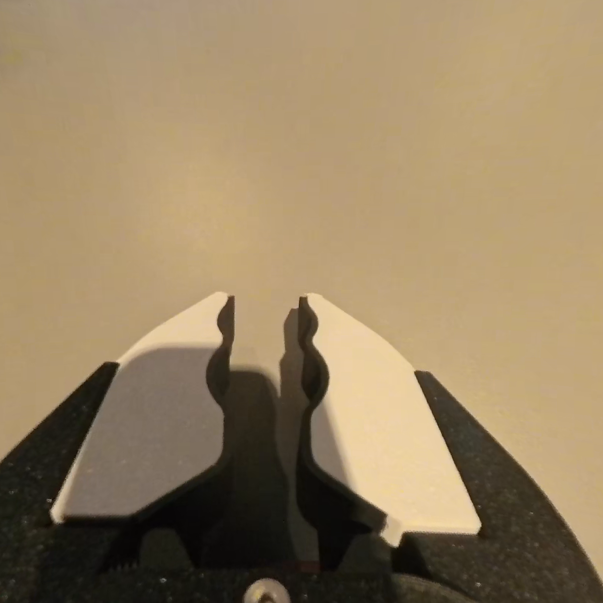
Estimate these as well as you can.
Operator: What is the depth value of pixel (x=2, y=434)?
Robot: Roughly 14.1 cm
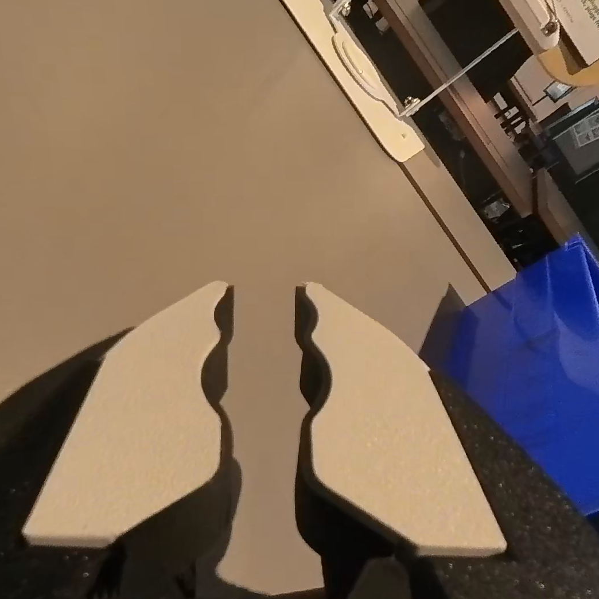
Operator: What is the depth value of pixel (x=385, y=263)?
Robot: Roughly 35.1 cm
